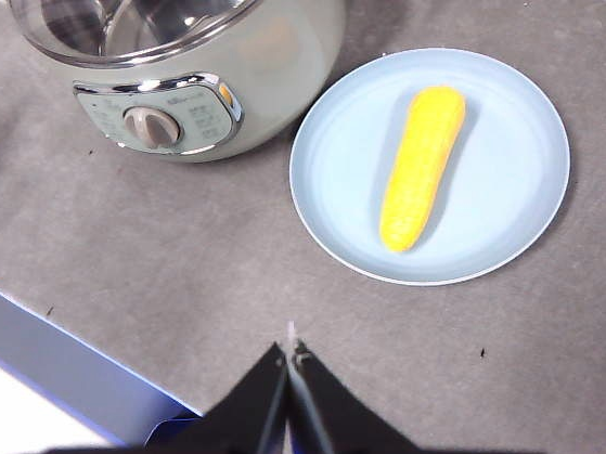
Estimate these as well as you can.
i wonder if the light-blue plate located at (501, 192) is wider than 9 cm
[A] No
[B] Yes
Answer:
[B] Yes
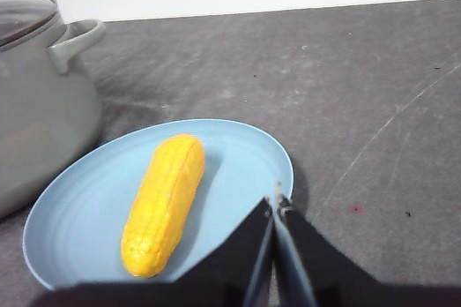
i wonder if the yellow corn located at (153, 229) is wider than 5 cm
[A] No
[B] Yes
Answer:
[A] No
